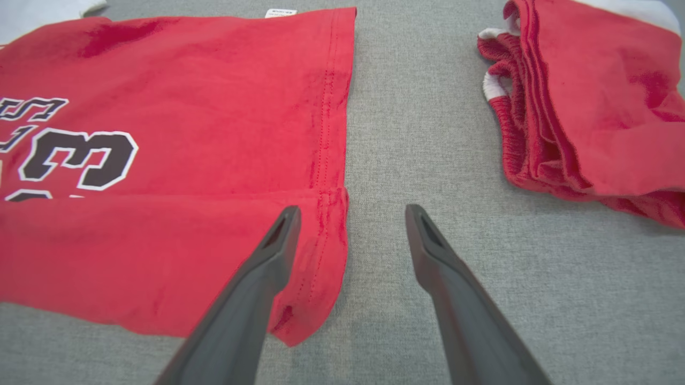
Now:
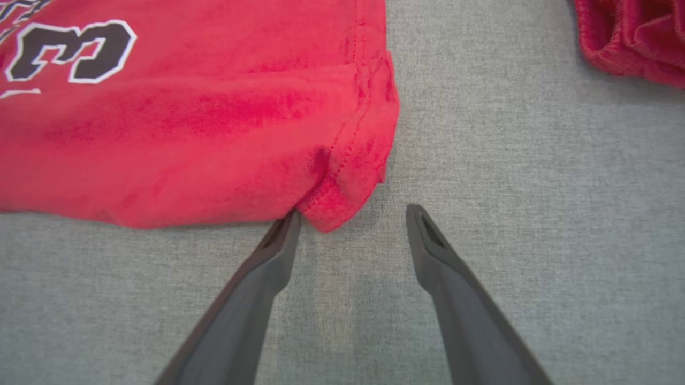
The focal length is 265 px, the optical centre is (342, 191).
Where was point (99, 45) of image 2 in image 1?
[105, 154]
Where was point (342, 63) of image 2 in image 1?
[308, 183]
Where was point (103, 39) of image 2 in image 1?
[108, 149]
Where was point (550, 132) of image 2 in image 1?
[476, 241]
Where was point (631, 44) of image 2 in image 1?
[535, 176]
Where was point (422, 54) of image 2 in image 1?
[374, 171]
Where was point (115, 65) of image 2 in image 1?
[119, 175]
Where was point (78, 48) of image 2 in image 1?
[86, 155]
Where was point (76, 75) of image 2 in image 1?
[84, 182]
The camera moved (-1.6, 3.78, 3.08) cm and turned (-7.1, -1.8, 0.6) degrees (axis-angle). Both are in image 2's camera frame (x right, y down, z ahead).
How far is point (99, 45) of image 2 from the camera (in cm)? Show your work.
Same point in image 1: (105, 154)
Lens distortion: too large to triangulate
Estimated depth ≈ 14.2 cm
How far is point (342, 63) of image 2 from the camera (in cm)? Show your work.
Same point in image 1: (308, 183)
Lens distortion: small
With the camera's turn undone = (308, 183) rotated by (7.1, 1.8, -0.6) degrees = (316, 150)
Shift in y = 150 − 63 = 87 px
Pixels from centre = 150 − 191 = -41 px
Depth = (focal length × move down − pixels from centre × move ahead) / shift = (265 × 3.78 − (-41) × 3.08) / 87 = (1001.7 − (-126.28)) / 87 = 1127.98 / 87 = 13.0 cm
